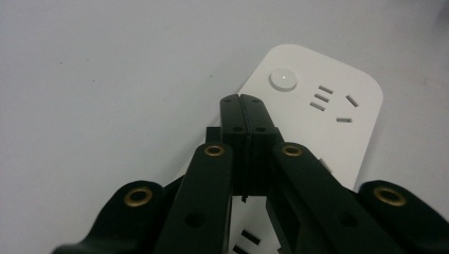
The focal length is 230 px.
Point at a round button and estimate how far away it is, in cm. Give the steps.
Location: (283, 76)
Edges: (274, 70), (292, 89)
Span in the image = sqrt((292 - 274)**2 + (89 - 70)**2) = 26 px
Actual span ~ 1.5 cm
Depth = focal length * actual span / span in the image = 230 * 1.5 / 26 = 13.3 cm
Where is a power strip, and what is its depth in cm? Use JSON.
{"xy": [322, 97], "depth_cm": 11.9}
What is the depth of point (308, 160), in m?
0.071
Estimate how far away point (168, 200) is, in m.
0.064
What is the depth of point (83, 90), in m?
0.159
